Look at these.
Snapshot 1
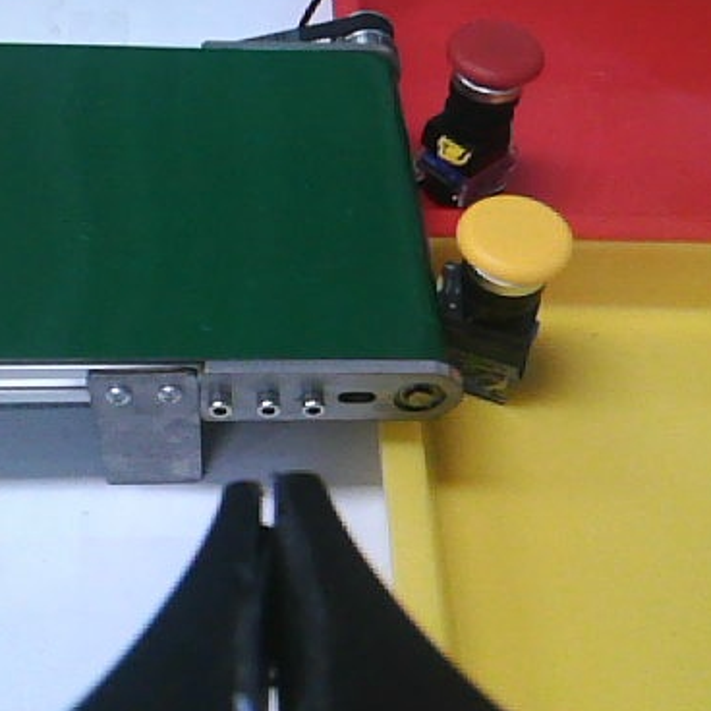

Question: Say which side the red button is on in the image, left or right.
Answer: right

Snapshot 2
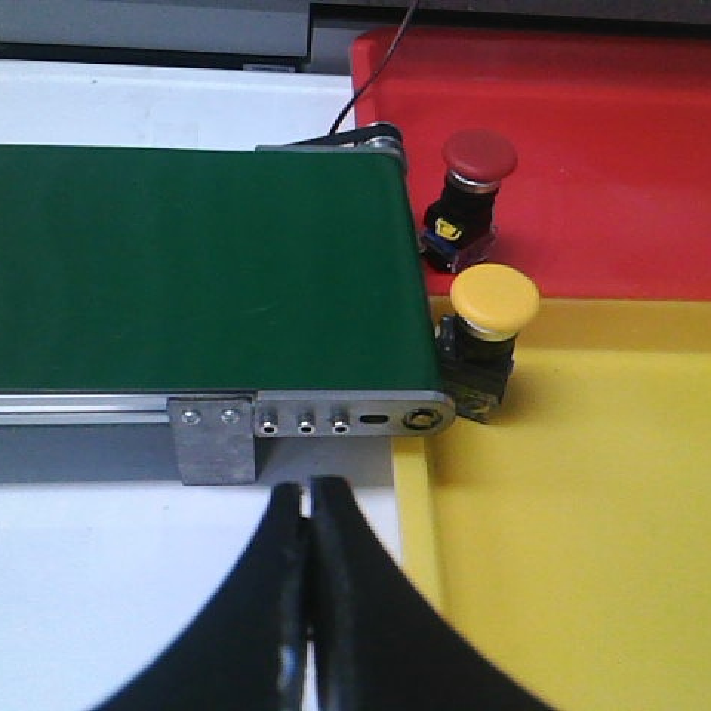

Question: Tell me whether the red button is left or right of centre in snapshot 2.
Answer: right

